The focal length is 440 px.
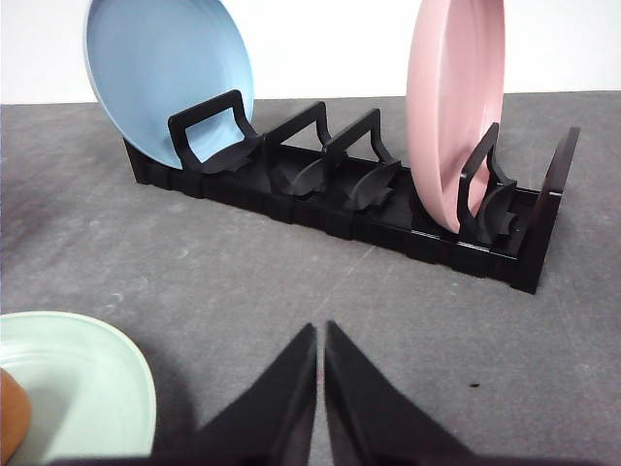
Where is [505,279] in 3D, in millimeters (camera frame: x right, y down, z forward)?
(134, 34, 316)

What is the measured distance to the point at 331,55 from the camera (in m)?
0.67

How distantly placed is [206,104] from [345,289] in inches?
10.09

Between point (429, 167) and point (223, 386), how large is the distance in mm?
177

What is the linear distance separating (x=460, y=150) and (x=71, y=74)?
65.6 centimetres

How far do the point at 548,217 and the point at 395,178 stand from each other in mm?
176

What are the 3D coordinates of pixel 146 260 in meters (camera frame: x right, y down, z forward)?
(-0.141, 0.023, 0.358)

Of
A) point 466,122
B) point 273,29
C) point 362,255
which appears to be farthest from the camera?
point 273,29

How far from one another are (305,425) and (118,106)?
1.274 ft

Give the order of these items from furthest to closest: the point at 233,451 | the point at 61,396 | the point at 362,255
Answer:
1. the point at 362,255
2. the point at 61,396
3. the point at 233,451

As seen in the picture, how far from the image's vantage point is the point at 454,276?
32.5cm

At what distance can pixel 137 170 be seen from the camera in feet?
1.54

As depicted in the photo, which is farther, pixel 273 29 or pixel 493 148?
pixel 273 29

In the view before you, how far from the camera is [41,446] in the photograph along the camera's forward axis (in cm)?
22.2

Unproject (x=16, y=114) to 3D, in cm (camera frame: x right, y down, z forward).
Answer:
(-48.5, -18.9, 70.6)

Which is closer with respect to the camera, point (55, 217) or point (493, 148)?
point (493, 148)

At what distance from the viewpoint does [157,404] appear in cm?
24.6

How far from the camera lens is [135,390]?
23.6 centimetres

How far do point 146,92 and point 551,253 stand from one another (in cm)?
39.5

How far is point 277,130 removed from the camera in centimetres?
38.0

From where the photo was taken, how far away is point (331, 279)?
12.95 inches

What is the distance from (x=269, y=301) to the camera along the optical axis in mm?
311

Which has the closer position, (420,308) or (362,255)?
(420,308)
